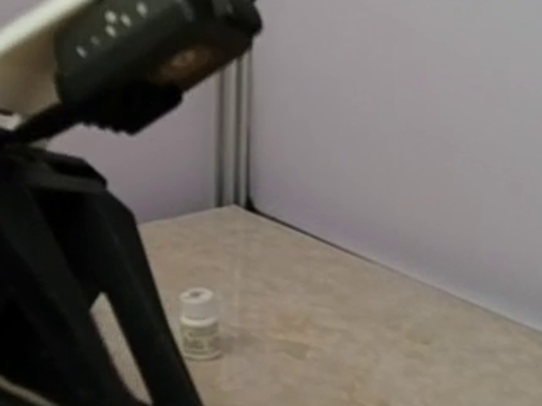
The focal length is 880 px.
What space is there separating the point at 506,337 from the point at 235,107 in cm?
47.7

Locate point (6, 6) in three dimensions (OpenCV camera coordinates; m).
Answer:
(-0.269, -0.203, 0.869)

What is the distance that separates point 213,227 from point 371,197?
179 mm

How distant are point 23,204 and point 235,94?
849 mm

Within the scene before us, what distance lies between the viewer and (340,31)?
3.047ft

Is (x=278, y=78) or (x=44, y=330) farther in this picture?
(x=278, y=78)

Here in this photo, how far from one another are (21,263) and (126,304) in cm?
4.7

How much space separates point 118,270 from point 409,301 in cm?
57.3

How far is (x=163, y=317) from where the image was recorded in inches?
10.12

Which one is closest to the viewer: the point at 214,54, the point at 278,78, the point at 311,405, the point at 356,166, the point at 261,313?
the point at 214,54

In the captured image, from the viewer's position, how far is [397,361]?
68.2 cm

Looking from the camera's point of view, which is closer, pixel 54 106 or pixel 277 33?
pixel 54 106

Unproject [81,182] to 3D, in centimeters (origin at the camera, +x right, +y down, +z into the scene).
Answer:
(-5.9, -0.7, 27.3)

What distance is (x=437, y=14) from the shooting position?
823 millimetres

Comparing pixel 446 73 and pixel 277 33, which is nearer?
pixel 446 73

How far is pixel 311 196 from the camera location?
1.01m

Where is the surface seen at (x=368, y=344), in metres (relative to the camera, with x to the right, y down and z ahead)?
(0.080, 0.115, 0.709)

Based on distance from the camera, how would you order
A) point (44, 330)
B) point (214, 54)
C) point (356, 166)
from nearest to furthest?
1. point (44, 330)
2. point (214, 54)
3. point (356, 166)

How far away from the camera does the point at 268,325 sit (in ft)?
2.42

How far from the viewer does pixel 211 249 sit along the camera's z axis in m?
0.91

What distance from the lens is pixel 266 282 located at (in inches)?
32.55

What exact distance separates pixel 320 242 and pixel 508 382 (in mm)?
326

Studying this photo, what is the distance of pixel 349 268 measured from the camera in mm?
873
